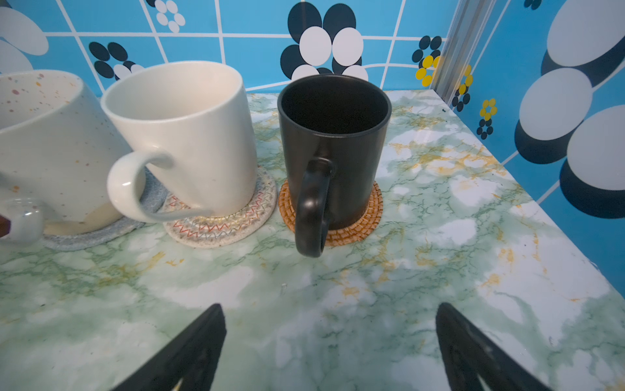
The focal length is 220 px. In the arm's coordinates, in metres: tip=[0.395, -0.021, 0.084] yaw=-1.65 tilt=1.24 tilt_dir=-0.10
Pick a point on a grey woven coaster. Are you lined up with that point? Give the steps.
Grey woven coaster: at (155, 192)
Where the gripper would land if lowered vertically: (319, 353)
Error right in the picture ≈ -0.169 m
Error up in the picture ≈ 0.123 m
Picture right, in the arm's axes = (cos(yaw), sin(yaw)) = (cos(-1.65), sin(-1.65)) = (-0.079, -0.997)
Picture up, in the arm's axes = (-sin(yaw), cos(yaw)) = (0.997, -0.079)
Move = error right · picture right + error up · picture up = -0.169 · (-0.079, -0.997) + 0.123 · (0.997, -0.079) = (0.136, 0.159) m
Target = tip + move = (0.395, -0.021) + (0.136, 0.159) = (0.531, 0.138) m
Distance to move = √(0.136² + 0.159²) = 0.209 m
Lined up (within 0.02 m)? 0.209 ≥ 0.02, so no
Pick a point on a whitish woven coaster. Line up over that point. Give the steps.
Whitish woven coaster: at (205, 232)
Where the gripper would land if lowered vertically: (319, 353)
Error right in the picture ≈ -0.104 m
Error up in the picture ≈ 0.080 m
Picture right, in the arm's axes = (cos(yaw), sin(yaw)) = (cos(-1.65), sin(-1.65)) = (-0.079, -0.997)
Picture up, in the arm's axes = (-sin(yaw), cos(yaw)) = (0.997, -0.079)
Move = error right · picture right + error up · picture up = -0.104 · (-0.079, -0.997) + 0.080 · (0.997, -0.079) = (0.088, 0.097) m
Target = tip + move = (0.395, -0.021) + (0.088, 0.097) = (0.483, 0.076) m
Distance to move = √(0.088² + 0.097²) = 0.131 m
Lined up before moving (within 0.02 m)? 0.131 ≥ 0.02, so no
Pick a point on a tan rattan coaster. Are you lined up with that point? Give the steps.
Tan rattan coaster: at (341, 237)
Where the gripper would land if lowered vertically: (319, 353)
Error right in the picture ≈ 0.019 m
Error up in the picture ≈ 0.082 m
Picture right, in the arm's axes = (cos(yaw), sin(yaw)) = (cos(-1.65), sin(-1.65)) = (-0.079, -0.997)
Picture up, in the arm's axes = (-sin(yaw), cos(yaw)) = (0.997, -0.079)
Move = error right · picture right + error up · picture up = 0.019 · (-0.079, -0.997) + 0.082 · (0.997, -0.079) = (0.080, -0.025) m
Target = tip + move = (0.395, -0.021) + (0.080, -0.025) = (0.475, -0.046) m
Distance to move = √(0.080² + (-0.025)²) = 0.084 m
Lined up (within 0.02 m)? 0.084 ≥ 0.02, so no
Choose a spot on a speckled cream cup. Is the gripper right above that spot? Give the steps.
Speckled cream cup: at (72, 140)
Where the gripper would land if lowered vertically: (319, 353)
Error right in the picture ≈ -0.170 m
Error up in the picture ≈ 0.093 m
Picture right, in the arm's axes = (cos(yaw), sin(yaw)) = (cos(-1.65), sin(-1.65)) = (-0.079, -0.997)
Picture up, in the arm's axes = (-sin(yaw), cos(yaw)) = (0.997, -0.079)
Move = error right · picture right + error up · picture up = -0.170 · (-0.079, -0.997) + 0.093 · (0.997, -0.079) = (0.106, 0.162) m
Target = tip + move = (0.395, -0.021) + (0.106, 0.162) = (0.501, 0.141) m
Distance to move = √(0.106² + 0.162²) = 0.194 m
Lined up (within 0.02 m)? 0.194 ≥ 0.02, so no
